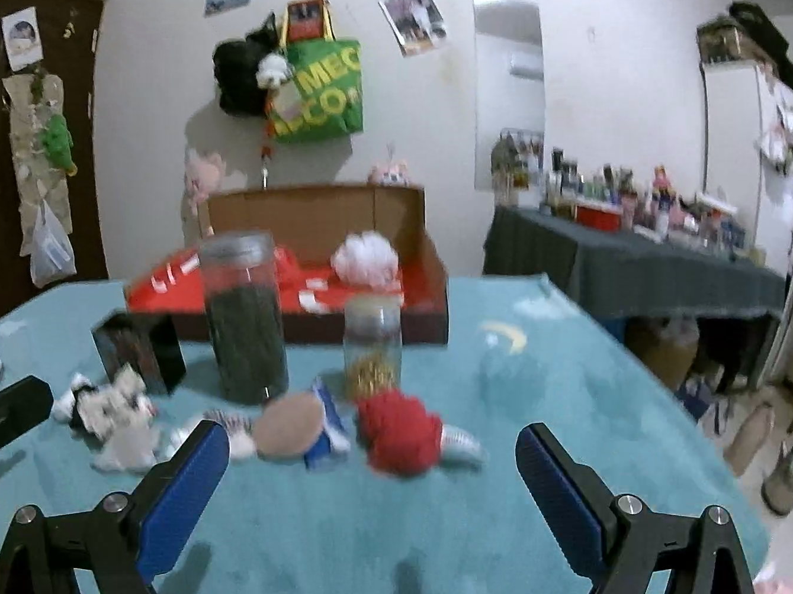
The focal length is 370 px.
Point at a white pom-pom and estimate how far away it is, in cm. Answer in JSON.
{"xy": [368, 260], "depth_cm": 48.4}
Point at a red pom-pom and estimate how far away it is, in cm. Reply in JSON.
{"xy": [400, 431], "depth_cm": 20.7}
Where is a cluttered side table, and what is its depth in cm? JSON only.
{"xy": [640, 254], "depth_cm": 72.7}
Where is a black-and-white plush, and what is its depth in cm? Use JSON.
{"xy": [107, 407], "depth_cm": 20.9}
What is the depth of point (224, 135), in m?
1.25
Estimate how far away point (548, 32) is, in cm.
100.7
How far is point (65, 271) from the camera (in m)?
1.04
